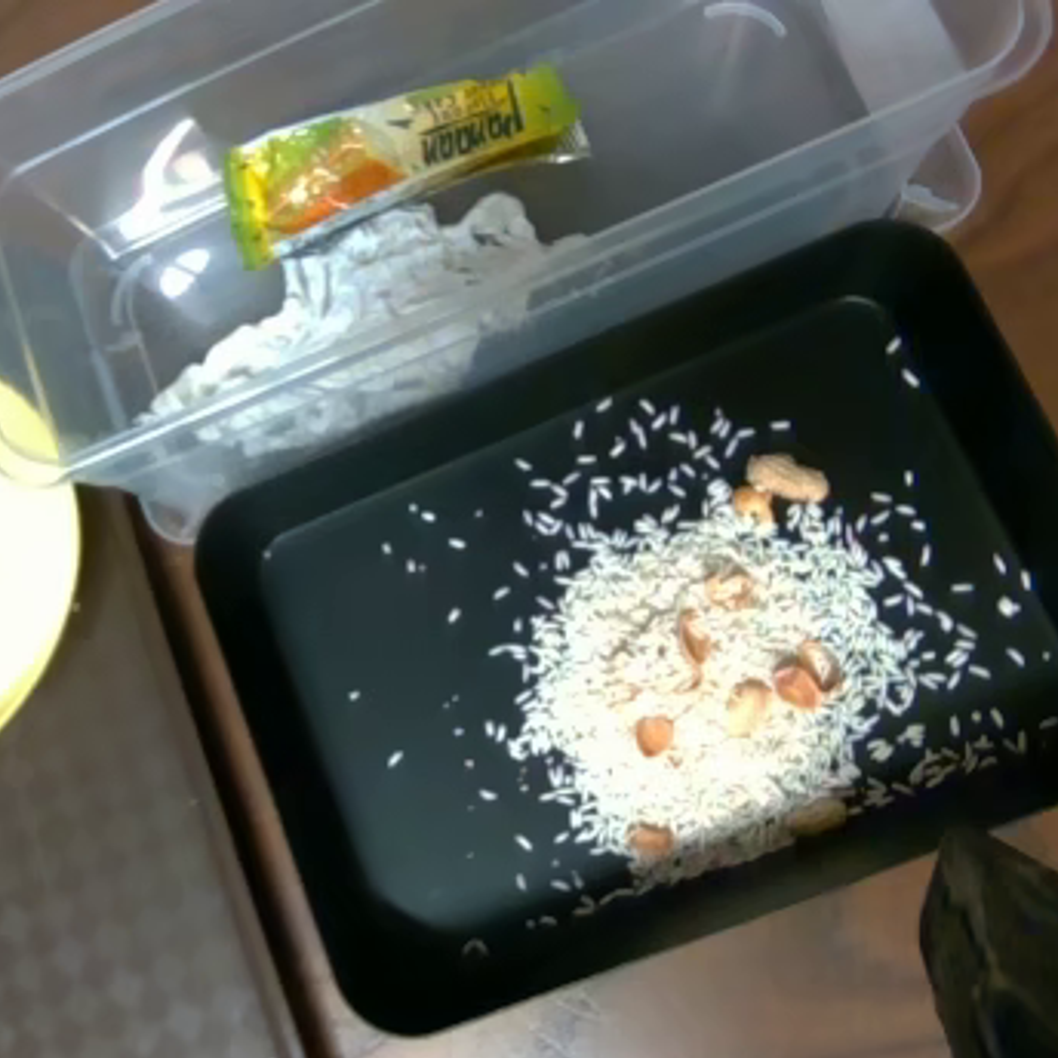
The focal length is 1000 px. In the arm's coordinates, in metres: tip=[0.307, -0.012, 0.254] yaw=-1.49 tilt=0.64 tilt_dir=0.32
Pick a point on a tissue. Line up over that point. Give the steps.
Tissue: at (336, 293)
Where the gripper would land: (551, 788)
Error right in the image ≈ -0.075 m
Error up in the image ≈ 0.179 m
Image right, in the arm's axes = (cos(yaw), sin(yaw)) = (cos(-1.49), sin(-1.49)) = (0.081, -0.997)
Image up, in the arm's axes = (-sin(yaw), cos(yaw)) = (0.997, 0.081)
Move = error right * image right + error up * image up = -0.075 * (0.081, -0.997) + 0.179 * (0.997, 0.081) = (0.172, 0.089) m
Target = tip + move = (0.307, -0.012) + (0.172, 0.089) = (0.479, 0.077) m
Length of the move = sqrt(0.172^2 + 0.089^2) = 0.194 m
Already lined up (within 0.02 m)? 0.194 >= 0.02, so no
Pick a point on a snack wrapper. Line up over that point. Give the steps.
Snack wrapper: at (404, 155)
Where the gripper would land: (551, 788)
Error right in the image ≈ -0.048 m
Error up in the image ≈ 0.228 m
Image right, in the arm's axes = (cos(yaw), sin(yaw)) = (cos(-1.49), sin(-1.49)) = (0.081, -0.997)
Image up, in the arm's axes = (-sin(yaw), cos(yaw)) = (0.997, 0.081)
Move = error right * image right + error up * image up = -0.048 * (0.081, -0.997) + 0.228 * (0.997, 0.081) = (0.223, 0.066) m
Target = tip + move = (0.307, -0.012) + (0.223, 0.066) = (0.530, 0.054) m
Length of the move = sqrt(0.223^2 + 0.066^2) = 0.233 m
Already lined up (within 0.02 m)? 0.233 >= 0.02, so no
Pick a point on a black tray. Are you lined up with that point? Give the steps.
Black tray: at (367, 801)
Where the gripper would land: (551, 788)
Error right in the image ≈ -0.066 m
Error up in the image ≈ -0.006 m
Image right, in the arm's axes = (cos(yaw), sin(yaw)) = (cos(-1.49), sin(-1.49)) = (0.081, -0.997)
Image up, in the arm's axes = (-sin(yaw), cos(yaw)) = (0.997, 0.081)
Move = error right * image right + error up * image up = -0.066 * (0.081, -0.997) + (-0.006) * (0.997, 0.081) = (-0.011, 0.065) m
Target = tip + move = (0.307, -0.012) + (-0.011, 0.065) = (0.296, 0.053) m
Length of the move = sqrt((-0.011)^2 + 0.065^2) = 0.066 m
Lined up (within 0.02 m)? 0.066 >= 0.02, so no
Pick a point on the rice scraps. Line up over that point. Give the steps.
Rice scraps: at (718, 678)
Where the gripper would land: (551, 788)
Error right in the image ≈ 0.057 m
Error up in the image ≈ 0.038 m
Image right, in the arm's axes = (cos(yaw), sin(yaw)) = (cos(-1.49), sin(-1.49)) = (0.081, -0.997)
Image up, in the arm's axes = (-sin(yaw), cos(yaw)) = (0.997, 0.081)
Move = error right * image right + error up * image up = 0.057 * (0.081, -0.997) + 0.038 * (0.997, 0.081) = (0.043, -0.054) m
Target = tip + move = (0.307, -0.012) + (0.043, -0.054) = (0.350, -0.066) m
Length of the move = sqrt(0.043^2 + (-0.054)^2) = 0.069 m
Already lined up (within 0.02 m)? 0.069 >= 0.02, so no
